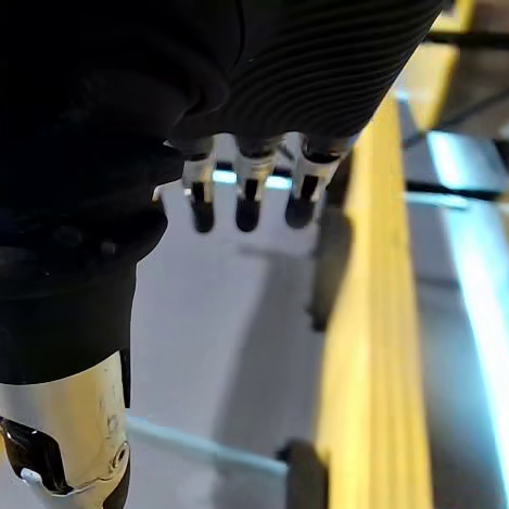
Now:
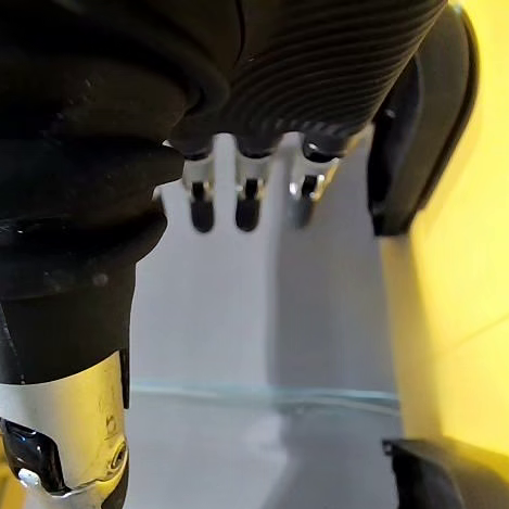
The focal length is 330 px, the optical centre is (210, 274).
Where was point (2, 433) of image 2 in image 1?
on the gripper
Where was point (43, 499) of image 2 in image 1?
on the gripper
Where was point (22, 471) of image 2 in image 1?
on the gripper
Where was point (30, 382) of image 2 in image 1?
on the gripper
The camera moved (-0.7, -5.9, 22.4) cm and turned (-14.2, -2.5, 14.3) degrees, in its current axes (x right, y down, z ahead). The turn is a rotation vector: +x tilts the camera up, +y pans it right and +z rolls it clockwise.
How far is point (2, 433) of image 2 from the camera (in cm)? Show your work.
Match in image 1: it moves with the camera, so can't triangulate
Depth by eye ≈ 7.8 cm
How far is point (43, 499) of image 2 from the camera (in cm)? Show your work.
Match in image 1: it moves with the camera, so can't triangulate
Depth by eye ≈ 8.3 cm
